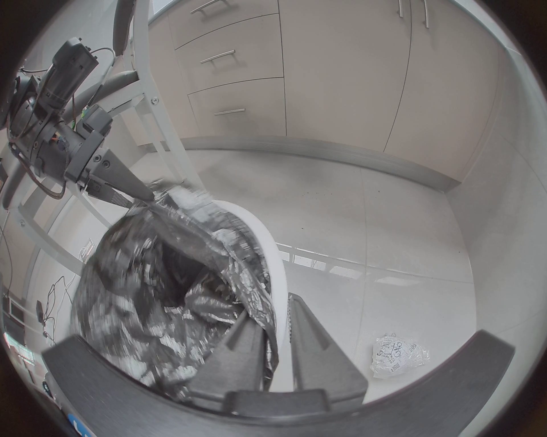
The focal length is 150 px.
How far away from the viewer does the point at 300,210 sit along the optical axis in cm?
45.2

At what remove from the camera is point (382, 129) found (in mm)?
380

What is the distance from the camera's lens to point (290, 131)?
520 millimetres

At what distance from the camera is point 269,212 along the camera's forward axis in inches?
17.96

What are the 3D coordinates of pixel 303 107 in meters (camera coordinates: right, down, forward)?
(0.106, -0.387, 0.432)

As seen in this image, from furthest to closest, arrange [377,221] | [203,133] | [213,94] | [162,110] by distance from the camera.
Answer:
[203,133] → [213,94] → [377,221] → [162,110]

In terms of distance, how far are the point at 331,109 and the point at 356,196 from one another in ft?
1.02

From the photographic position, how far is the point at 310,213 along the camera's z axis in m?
0.44

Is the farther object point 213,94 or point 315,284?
point 213,94

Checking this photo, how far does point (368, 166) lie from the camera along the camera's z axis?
1.833 ft

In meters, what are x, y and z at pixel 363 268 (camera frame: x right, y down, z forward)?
(0.226, 0.125, 0.324)

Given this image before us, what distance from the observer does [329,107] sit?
0.40 meters

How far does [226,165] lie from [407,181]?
0.84 m

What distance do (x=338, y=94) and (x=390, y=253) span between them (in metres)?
0.51

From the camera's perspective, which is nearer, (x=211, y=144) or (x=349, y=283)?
(x=349, y=283)

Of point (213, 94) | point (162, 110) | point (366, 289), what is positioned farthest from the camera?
point (213, 94)

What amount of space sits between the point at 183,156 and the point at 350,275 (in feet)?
1.57

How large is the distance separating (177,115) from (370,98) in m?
0.85

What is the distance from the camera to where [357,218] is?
41.6 cm

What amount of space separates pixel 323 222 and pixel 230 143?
635mm

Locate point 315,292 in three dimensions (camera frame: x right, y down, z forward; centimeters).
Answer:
(9.6, 16.6, 30.7)

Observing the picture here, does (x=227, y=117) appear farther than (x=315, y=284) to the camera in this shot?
Yes

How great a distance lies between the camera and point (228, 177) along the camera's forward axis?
0.59 meters
